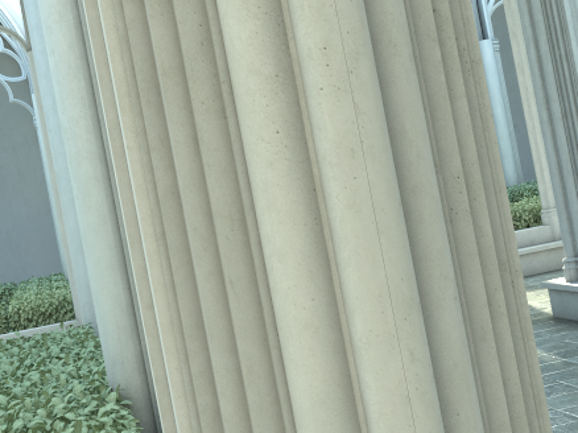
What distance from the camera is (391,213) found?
6.28 feet

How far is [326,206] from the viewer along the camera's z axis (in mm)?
1951

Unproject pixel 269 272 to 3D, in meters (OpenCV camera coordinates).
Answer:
(-0.03, 0.10, 2.01)

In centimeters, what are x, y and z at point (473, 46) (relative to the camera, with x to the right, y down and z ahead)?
(35, -33, 225)

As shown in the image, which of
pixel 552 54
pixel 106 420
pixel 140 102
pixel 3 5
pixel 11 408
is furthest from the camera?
pixel 3 5

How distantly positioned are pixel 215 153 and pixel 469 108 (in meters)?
0.51

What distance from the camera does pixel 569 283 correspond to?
11301mm

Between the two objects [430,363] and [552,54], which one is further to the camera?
[552,54]

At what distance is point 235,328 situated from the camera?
6.72 feet

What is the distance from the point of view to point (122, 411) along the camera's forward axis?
17.3 ft

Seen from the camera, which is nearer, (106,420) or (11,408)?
(106,420)

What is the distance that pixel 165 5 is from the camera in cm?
206

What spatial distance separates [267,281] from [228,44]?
1.36ft

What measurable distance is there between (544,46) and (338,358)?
973cm

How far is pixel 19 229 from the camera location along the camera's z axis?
27.1 m

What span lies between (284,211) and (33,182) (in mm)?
25934

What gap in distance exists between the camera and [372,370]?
1.92 metres

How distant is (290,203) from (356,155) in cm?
15

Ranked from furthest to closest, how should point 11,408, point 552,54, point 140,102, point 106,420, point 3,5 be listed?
point 3,5 > point 552,54 > point 11,408 > point 106,420 > point 140,102

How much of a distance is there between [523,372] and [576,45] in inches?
368

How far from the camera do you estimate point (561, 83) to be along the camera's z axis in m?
11.2

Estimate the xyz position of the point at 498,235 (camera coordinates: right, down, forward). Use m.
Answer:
(0.40, 0.04, 2.22)

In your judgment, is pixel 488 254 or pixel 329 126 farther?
pixel 488 254
